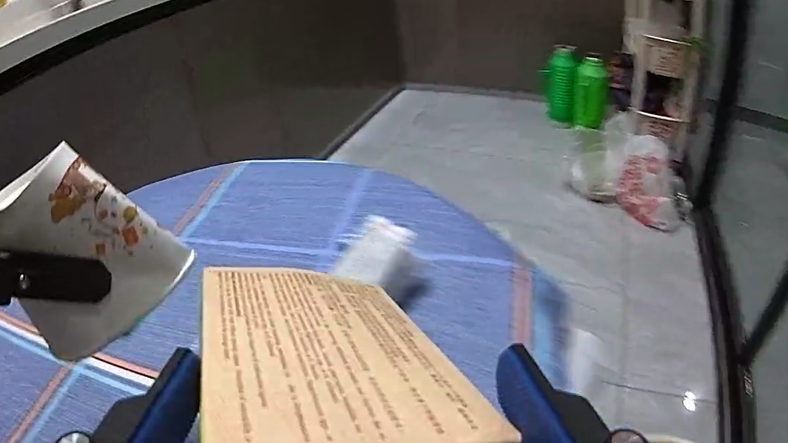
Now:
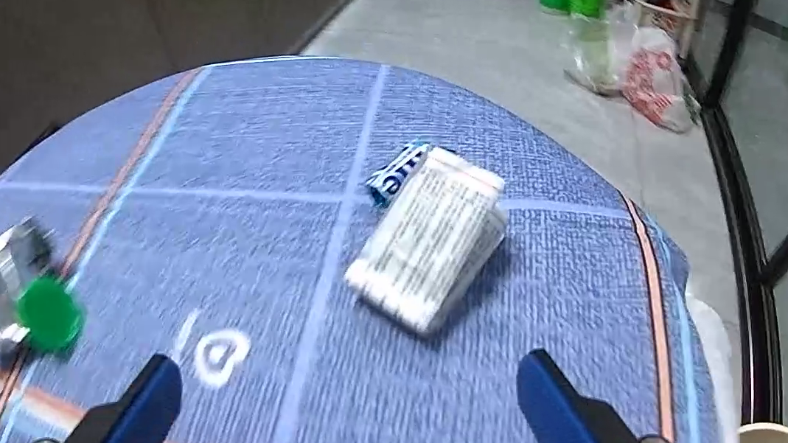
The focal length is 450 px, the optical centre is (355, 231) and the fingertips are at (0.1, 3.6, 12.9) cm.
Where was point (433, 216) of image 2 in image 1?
[368, 251]
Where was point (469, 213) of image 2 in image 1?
[390, 254]
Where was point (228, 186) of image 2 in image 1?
[252, 242]
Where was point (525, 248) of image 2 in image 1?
[434, 281]
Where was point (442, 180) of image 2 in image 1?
[376, 235]
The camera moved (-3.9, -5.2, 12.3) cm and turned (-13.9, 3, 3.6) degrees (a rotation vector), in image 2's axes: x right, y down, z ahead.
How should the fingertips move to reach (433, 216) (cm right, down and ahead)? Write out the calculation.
In image 1: (368, 251)
Lens distortion: small
Without the rotation = (368, 251) rotated by (13.9, -3, -3.6) degrees = (342, 141)
Parallax in x = 342 - 433 = -91 px
Pixels from centre = 342 - 355 = -13 px
Depth = (focal length * move right - pixels from centre * move ahead) / parallax = (450 * (-3.9) - (-13) * 12.3) / (-91) = (-1755 - (-159.9)) / (-91) = -1595.1 / (-91) = 17.5 cm
Right of the camera = (x - centre x) * depth / focal length = (433 - 355) * 17.5 / 450 = 3.0 cm
Down from the camera = (y - centre y) * depth / focal length = (216 - 231) * 17.5 / 450 = -0.6 cm
From the fingertips = (right, down, depth) - fingertips = (3.0, -0.6, 17.5) - (0.1, 3.6, 12.9) = (2.9, -4.2, 4.6) cm
Is that point where the fingertips would close? no
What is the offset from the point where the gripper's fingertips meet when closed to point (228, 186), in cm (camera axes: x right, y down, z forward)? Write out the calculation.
In image 1: (252, 242)
Lens distortion: small
Without the rotation = (252, 242) rotated by (13.9, -3, -3.6) degrees = (222, 138)
Parallax in y = 138 - 186 = -48 px
Pixels from centre = 138 - 231 = -93 px
Depth = (focal length * move down - pixels from centre * move ahead) / parallax = (450 * (-5.2) - (-93) * 12.3) / (-48) = (-2340 - (-1143.9)) / (-48) = -1196.1 / (-48) = 24.9 cm
Right of the camera ≈ -7.3 cm
Down from the camera ≈ -2.5 cm
From the fingertips = (right, down, depth) - fingertips = (-7.3, -2.5, 24.9) - (0.1, 3.6, 12.9) = (-7.4, -6.1, 12.0) cm
Is that point where the fingertips would close? no
